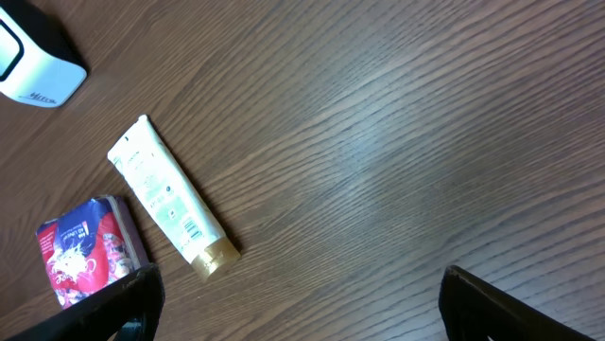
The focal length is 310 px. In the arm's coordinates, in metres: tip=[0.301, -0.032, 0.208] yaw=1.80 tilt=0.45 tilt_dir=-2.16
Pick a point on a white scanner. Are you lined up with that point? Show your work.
White scanner: pixel (43, 72)
Where the gripper would land: (369, 183)
Error right in the picture ≈ -0.394 m
Error up in the picture ≈ 0.121 m
Picture right, in the arm's axes = (cos(yaw), sin(yaw)) = (cos(1.80), sin(1.80)) = (-0.227, 0.974)
Picture up, in the arm's axes = (-sin(yaw), cos(yaw)) = (-0.974, -0.227)
Move = error right × picture right + error up × picture up = -0.394 × (-0.227, 0.974) + 0.121 × (-0.974, -0.227) = (-0.028, -0.411) m
Target = tip + move = (0.301, -0.032) + (-0.028, -0.411) = (0.273, -0.443) m
Length of the move = √((-0.028)² + (-0.411)²) = 0.412 m
Lined up (within 0.02 m)? 0.412 ≥ 0.02, so no
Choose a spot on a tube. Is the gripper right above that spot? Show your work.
Tube: pixel (139, 155)
Where the gripper would land: (369, 183)
Error right in the picture ≈ -0.271 m
Error up in the picture ≈ 0.020 m
Picture right, in the arm's axes = (cos(yaw), sin(yaw)) = (cos(1.80), sin(1.80)) = (-0.227, 0.974)
Picture up, in the arm's axes = (-sin(yaw), cos(yaw)) = (-0.974, -0.227)
Move = error right × picture right + error up × picture up = -0.271 × (-0.227, 0.974) + 0.020 × (-0.974, -0.227) = (0.042, -0.268) m
Target = tip + move = (0.301, -0.032) + (0.042, -0.268) = (0.343, -0.300) m
Length of the move = √(0.042² + (-0.268)²) = 0.271 m
Lined up (within 0.02 m)? 0.271 ≥ 0.02, so no
